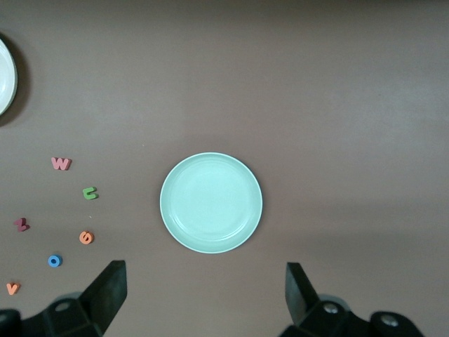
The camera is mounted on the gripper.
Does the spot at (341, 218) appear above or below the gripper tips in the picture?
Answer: above
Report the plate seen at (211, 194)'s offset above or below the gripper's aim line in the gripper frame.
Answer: 34 mm down
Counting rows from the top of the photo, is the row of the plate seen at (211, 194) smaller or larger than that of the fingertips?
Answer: smaller
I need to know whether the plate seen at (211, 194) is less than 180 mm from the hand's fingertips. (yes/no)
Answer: no
